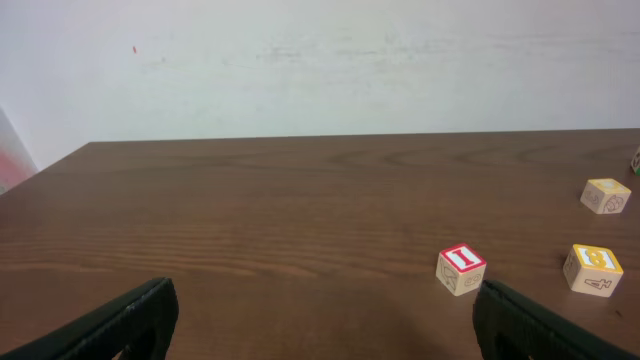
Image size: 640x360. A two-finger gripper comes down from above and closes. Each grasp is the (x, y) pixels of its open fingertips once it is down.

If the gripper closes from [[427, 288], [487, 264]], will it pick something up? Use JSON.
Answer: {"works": true}

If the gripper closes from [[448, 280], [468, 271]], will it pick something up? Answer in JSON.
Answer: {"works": false, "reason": "too_narrow"}

